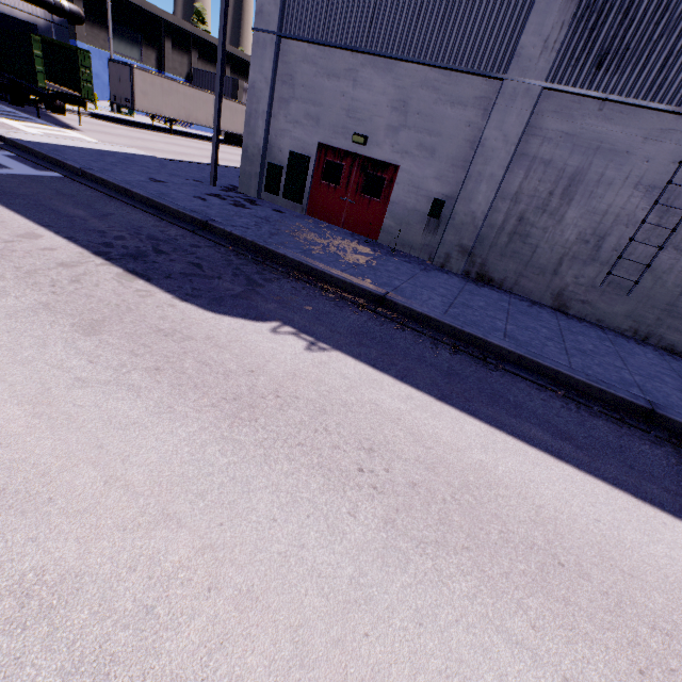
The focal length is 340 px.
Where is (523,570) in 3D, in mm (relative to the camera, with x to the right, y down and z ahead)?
(1569, 1972, 2928)

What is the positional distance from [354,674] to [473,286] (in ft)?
30.4

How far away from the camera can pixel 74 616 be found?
1.98 meters

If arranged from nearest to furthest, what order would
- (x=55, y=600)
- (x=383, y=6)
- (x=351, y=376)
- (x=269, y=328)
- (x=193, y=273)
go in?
(x=55, y=600)
(x=351, y=376)
(x=269, y=328)
(x=193, y=273)
(x=383, y=6)

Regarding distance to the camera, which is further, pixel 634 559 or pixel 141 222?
pixel 141 222

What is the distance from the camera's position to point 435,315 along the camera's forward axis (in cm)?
686

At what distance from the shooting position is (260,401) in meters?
3.91

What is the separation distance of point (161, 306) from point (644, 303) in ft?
37.3

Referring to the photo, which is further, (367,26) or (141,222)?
(367,26)

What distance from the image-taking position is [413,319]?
7.02 meters

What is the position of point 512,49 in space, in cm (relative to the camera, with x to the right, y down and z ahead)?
(424, -722, 845)

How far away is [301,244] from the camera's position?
8984mm

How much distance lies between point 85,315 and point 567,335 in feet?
30.8

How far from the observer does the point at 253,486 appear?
2969 millimetres

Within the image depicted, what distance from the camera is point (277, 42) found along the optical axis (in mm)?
10711

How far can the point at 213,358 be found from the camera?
4.36 meters

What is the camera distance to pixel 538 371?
20.7 ft

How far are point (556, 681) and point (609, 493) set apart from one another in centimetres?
249

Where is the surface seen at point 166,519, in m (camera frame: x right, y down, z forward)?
(-1.31, 1.34, 2.56)

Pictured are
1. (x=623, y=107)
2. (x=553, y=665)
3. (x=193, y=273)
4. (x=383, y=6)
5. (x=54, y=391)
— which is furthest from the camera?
(x=383, y=6)

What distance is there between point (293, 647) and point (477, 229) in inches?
406

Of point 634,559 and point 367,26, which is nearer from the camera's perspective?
point 634,559

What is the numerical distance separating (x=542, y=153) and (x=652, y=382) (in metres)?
6.13
